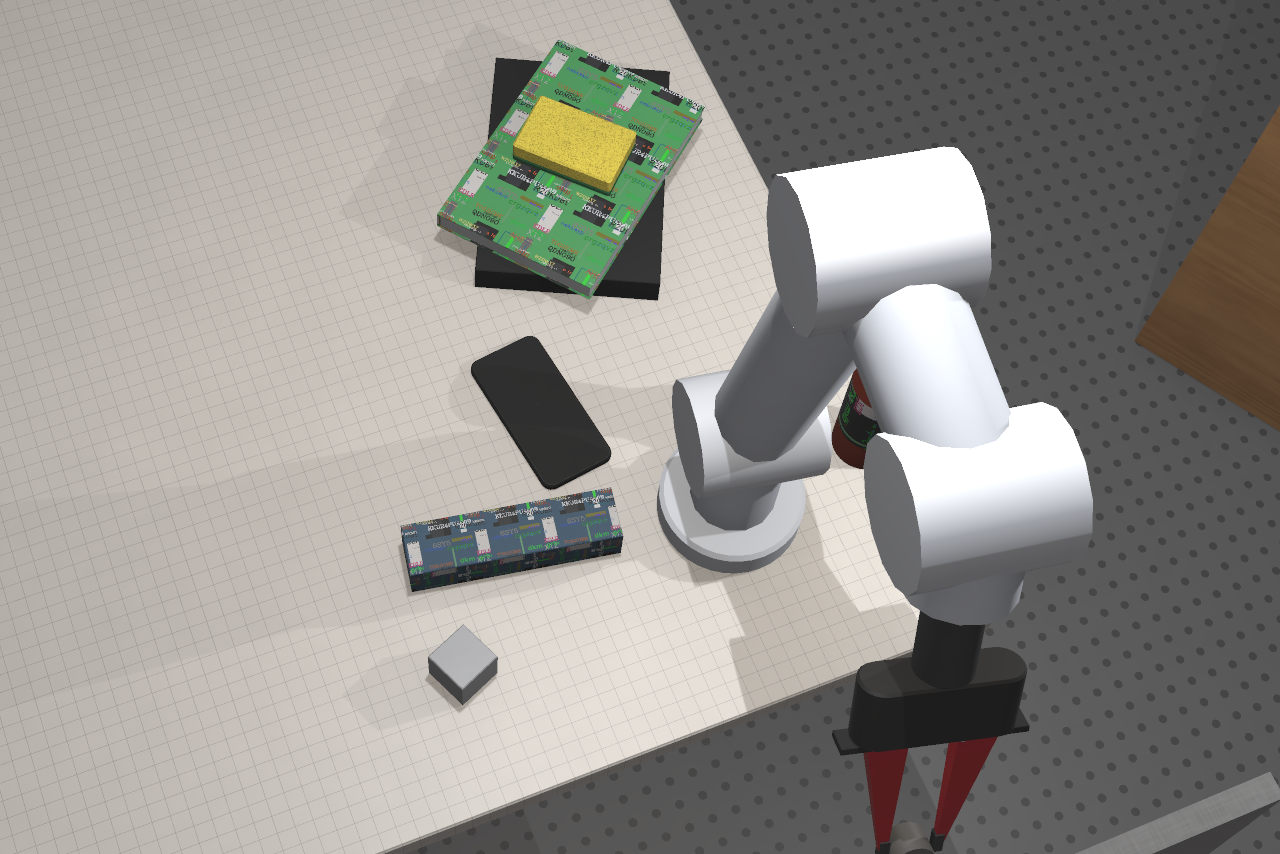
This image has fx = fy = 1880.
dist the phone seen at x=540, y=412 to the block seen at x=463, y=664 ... 1 ft
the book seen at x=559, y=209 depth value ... 6 ft
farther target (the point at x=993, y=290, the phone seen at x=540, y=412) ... the point at x=993, y=290
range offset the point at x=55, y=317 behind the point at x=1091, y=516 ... 2 ft
